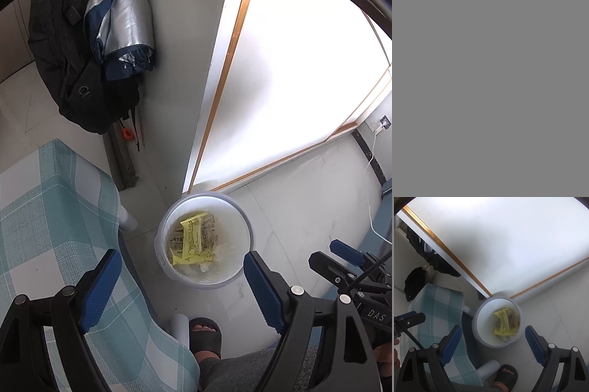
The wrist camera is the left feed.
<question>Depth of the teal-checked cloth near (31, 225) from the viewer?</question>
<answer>From where the picture was taken, the teal-checked cloth near (31, 225) is about 14.1 cm away.</answer>
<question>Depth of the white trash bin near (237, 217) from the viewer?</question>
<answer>From where the picture was taken, the white trash bin near (237, 217) is about 41.4 cm away.</answer>
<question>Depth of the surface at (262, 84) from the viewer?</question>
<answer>From where the picture was taken, the surface at (262, 84) is about 19.6 cm away.</answer>
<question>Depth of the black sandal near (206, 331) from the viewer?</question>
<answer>From where the picture was taken, the black sandal near (206, 331) is about 43.4 cm away.</answer>
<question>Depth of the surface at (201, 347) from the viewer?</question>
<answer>From where the picture was taken, the surface at (201, 347) is about 38.1 cm away.</answer>
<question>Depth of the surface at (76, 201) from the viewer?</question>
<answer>From where the picture was taken, the surface at (76, 201) is about 18.8 cm away.</answer>
